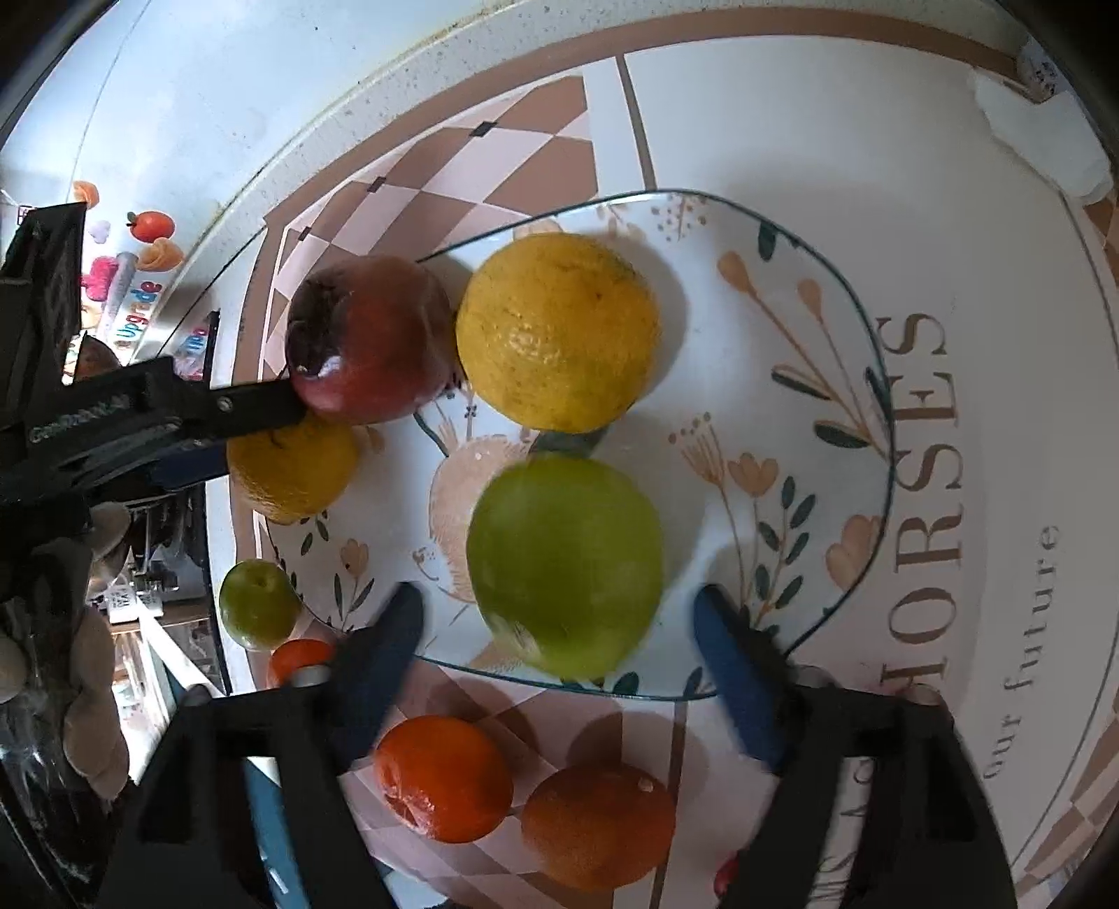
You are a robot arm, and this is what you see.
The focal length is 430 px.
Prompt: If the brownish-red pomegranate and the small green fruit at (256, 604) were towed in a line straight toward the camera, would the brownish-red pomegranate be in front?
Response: yes

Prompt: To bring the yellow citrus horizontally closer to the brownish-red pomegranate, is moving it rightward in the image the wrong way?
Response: yes

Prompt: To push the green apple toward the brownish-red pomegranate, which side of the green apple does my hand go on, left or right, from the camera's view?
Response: right

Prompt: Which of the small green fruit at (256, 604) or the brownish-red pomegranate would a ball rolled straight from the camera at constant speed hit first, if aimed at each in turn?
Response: the brownish-red pomegranate

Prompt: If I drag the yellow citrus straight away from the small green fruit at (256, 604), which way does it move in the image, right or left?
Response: right

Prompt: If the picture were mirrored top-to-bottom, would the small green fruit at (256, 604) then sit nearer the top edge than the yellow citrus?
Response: yes

